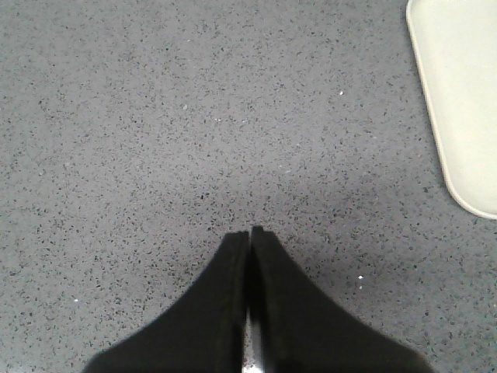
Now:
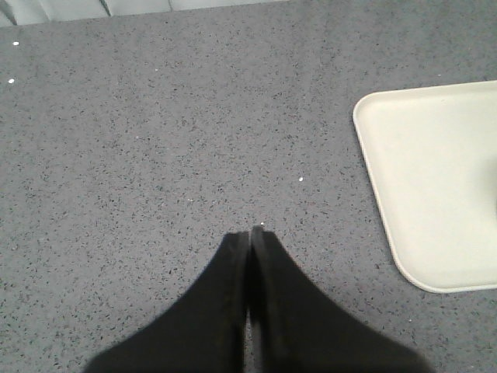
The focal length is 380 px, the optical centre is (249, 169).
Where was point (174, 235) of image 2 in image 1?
[203, 158]
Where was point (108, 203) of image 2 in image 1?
[130, 124]
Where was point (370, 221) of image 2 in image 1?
[421, 139]
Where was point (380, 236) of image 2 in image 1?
[431, 157]
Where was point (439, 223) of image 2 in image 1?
out of view
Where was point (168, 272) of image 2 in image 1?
[200, 197]
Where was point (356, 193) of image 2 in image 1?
[405, 107]
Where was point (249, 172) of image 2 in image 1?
[282, 86]
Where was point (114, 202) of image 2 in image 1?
[137, 123]
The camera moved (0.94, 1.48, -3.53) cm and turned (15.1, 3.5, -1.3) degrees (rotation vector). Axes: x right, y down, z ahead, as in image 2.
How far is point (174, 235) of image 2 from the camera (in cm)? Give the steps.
Same point in image 1: (203, 158)
Lens distortion: small
Corrected for the turn = (203, 158) rotated by (-15.1, -3.5, 1.3) degrees = (177, 259)
Shift in y = 259 − 235 = 24 px
Pixels from centre = 259 − 169 = 90 px
Depth = (focal length × move down − pixels from centre × move ahead) ÷ shift = (380 × 1.48 − 90 × (-3.53)) ÷ 24 = (562.4 − (-317.7)) ÷ 24 = 880.1 ÷ 24 = 36.7 cm
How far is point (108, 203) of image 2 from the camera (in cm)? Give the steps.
Same point in image 1: (130, 124)
Lens distortion: small
Corrected for the turn = (130, 124) rotated by (-15.1, -3.5, 1.3) degrees = (103, 222)
Shift in y = 222 − 203 = 19 px
Pixels from centre = 222 − 169 = 53 px
Depth = (focal length × move down − pixels from centre × move ahead) ÷ shift = (380 × 1.48 − 53 × (-3.53)) ÷ 19 = (562.4 − (-187.09)) ÷ 19 = 749.49 ÷ 19 = 39.4 cm
